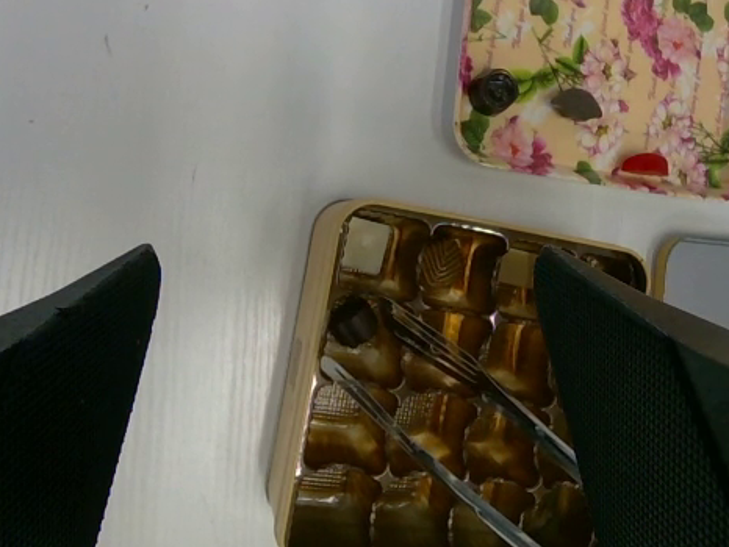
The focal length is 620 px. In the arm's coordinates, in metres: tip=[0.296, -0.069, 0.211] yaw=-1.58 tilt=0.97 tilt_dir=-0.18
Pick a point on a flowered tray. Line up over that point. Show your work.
Flowered tray: at (656, 35)
Where the gripper would land: (263, 249)
Gap right in the image ≈ 0.253 m
Gap up in the image ≈ 0.139 m
Image right, in the arm's axes = (cos(yaw), sin(yaw)) = (cos(-1.58), sin(-1.58)) = (-0.009, -1.000)
Image up, in the arm's axes = (-sin(yaw), cos(yaw)) = (1.000, -0.009)
Move = gap right * image right + gap up * image up = 0.253 * (-0.009, -1.000) + 0.139 * (1.000, -0.009) = (0.137, -0.254) m
Target = tip + move = (0.296, -0.069) + (0.137, -0.254) = (0.433, -0.323) m
Distance to move = sqrt(0.137^2 + (-0.254)^2) = 0.289 m
Lined up already (within 0.02 m)? 0.289 >= 0.02, so no
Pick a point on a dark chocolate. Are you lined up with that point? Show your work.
Dark chocolate: at (491, 92)
Where the gripper would land: (263, 249)
Gap right in the image ≈ 0.129 m
Gap up in the image ≈ 0.090 m
Image right, in the arm's axes = (cos(yaw), sin(yaw)) = (cos(-1.58), sin(-1.58)) = (-0.009, -1.000)
Image up, in the arm's axes = (-sin(yaw), cos(yaw)) = (1.000, -0.009)
Move = gap right * image right + gap up * image up = 0.129 * (-0.009, -1.000) + 0.090 * (1.000, -0.009) = (0.089, -0.130) m
Target = tip + move = (0.296, -0.069) + (0.089, -0.130) = (0.385, -0.199) m
Distance to move = sqrt(0.089^2 + (-0.130)^2) = 0.158 m
Lined up (within 0.02 m)? 0.158 >= 0.02, so no
